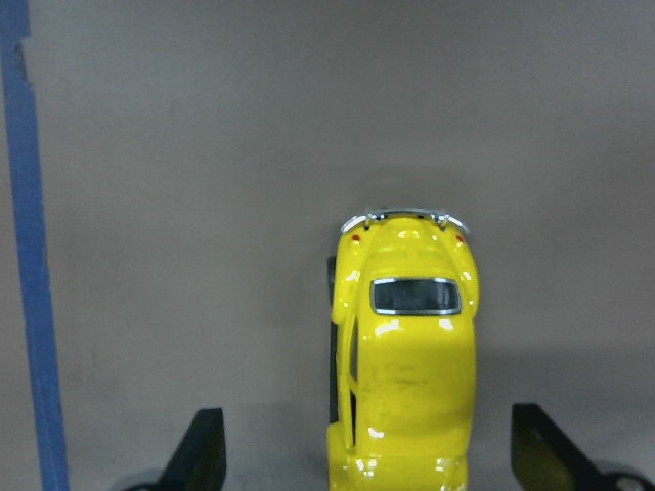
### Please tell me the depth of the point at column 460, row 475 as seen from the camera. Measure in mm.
150

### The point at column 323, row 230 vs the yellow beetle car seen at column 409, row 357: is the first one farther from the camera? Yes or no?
Yes

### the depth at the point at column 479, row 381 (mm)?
179

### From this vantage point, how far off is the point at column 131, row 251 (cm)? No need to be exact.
16

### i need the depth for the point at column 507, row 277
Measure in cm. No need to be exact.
17

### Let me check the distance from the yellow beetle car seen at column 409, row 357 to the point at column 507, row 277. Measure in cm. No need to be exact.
6

